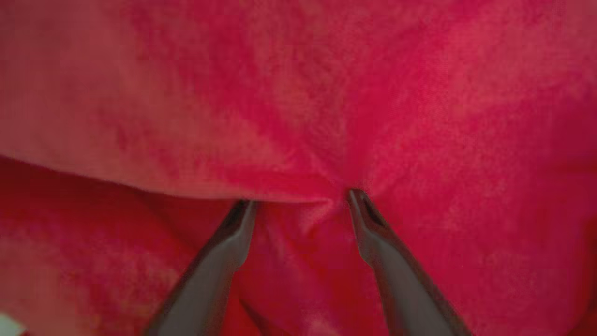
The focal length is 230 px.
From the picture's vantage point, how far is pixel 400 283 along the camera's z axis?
64 mm
